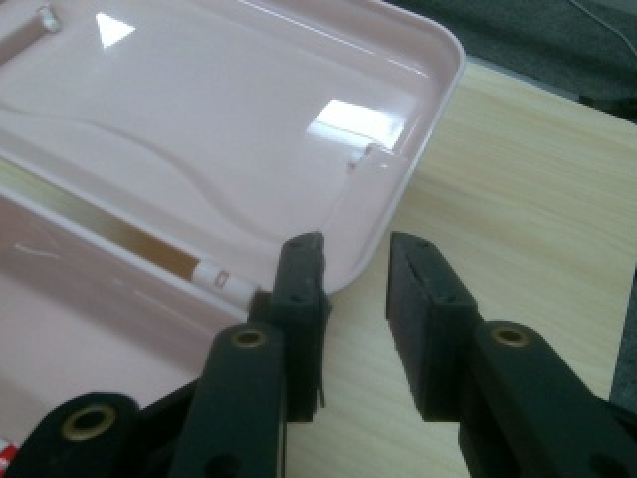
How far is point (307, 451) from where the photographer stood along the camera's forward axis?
23.2 centimetres

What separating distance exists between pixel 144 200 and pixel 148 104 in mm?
50

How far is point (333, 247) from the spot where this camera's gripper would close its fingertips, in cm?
3.5

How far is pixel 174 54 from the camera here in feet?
0.667

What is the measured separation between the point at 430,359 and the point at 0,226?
0.878 ft

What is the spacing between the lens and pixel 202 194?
0.174 meters

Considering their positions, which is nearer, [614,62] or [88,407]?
[88,407]

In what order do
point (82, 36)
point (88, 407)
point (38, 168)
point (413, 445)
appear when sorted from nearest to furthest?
1. point (88, 407)
2. point (38, 168)
3. point (82, 36)
4. point (413, 445)

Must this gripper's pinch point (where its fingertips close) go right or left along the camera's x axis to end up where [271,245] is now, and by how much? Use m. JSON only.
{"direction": "left", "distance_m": 0.026}

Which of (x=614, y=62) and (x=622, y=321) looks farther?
(x=614, y=62)

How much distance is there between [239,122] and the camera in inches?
7.50

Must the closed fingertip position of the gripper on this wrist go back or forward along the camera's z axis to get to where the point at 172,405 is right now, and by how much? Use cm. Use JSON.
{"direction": "back", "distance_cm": 4.9}

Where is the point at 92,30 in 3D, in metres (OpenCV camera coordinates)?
(-0.109, -0.100, 0.206)

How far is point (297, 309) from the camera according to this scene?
0.073 m

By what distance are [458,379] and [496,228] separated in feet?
0.749

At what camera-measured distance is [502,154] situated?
30.1 centimetres

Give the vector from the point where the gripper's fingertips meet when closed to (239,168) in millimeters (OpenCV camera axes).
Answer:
(-41, -36, 68)

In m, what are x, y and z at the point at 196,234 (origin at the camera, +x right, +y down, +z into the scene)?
(-0.047, -0.002, 0.165)

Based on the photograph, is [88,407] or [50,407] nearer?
[88,407]

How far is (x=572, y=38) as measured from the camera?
115.2cm

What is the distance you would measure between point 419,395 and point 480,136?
0.267 meters

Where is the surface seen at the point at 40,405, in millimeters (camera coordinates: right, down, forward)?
(-153, 92, 236)

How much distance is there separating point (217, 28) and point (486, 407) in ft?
0.693

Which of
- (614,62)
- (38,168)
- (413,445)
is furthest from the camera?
(614,62)

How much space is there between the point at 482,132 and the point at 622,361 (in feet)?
2.621

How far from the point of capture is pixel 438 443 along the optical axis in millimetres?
235

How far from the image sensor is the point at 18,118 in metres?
0.182
